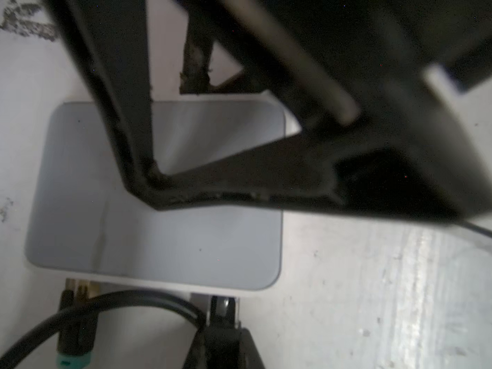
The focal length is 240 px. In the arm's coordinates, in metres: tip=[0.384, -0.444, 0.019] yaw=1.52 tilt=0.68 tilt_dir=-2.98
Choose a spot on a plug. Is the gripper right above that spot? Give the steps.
Plug: pixel (219, 308)
Spot straight below the gripper: (218, 340)
Error right in the picture: about 0.001 m
Error up in the picture: about 0.013 m
Picture right, in the arm's axes = (cos(yaw), sin(yaw)) = (cos(1.52), sin(1.52)) = (0.051, 0.999)
Picture up, in the arm's axes = (-sin(yaw), cos(yaw)) = (-0.999, 0.051)
Move = error right * picture right + error up * picture up = 0.001 * (0.051, 0.999) + 0.013 * (-0.999, 0.051) = (-0.013, 0.002) m
New position = tip + move = (0.384, -0.444) + (-0.013, 0.002) = (0.371, -0.442) m
Length of the move = sqrt((-0.013)^2 + 0.002^2) = 0.013 m
Lined up (within 0.02 m)? 0.013 < 0.02, so yes
